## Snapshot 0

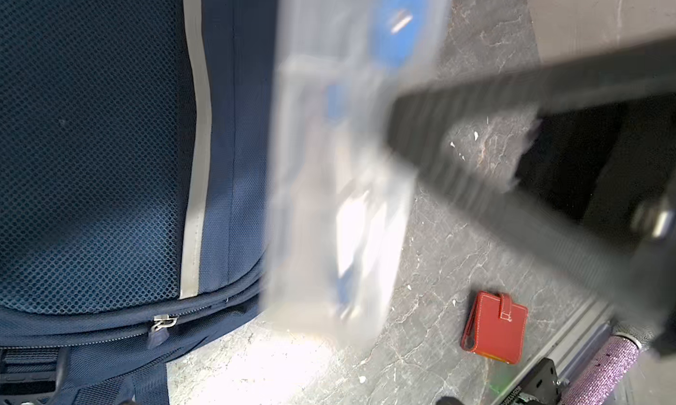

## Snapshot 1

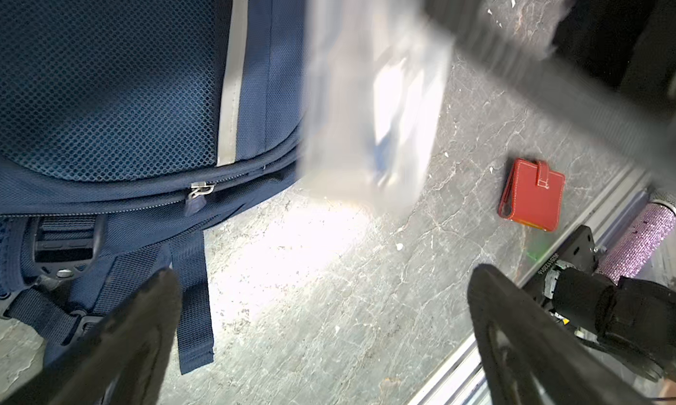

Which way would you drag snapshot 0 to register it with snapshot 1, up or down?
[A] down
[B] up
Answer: B
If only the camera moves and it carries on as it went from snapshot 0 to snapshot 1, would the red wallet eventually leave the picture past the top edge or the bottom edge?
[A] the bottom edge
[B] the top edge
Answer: B
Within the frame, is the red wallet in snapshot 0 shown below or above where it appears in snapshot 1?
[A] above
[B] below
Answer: B
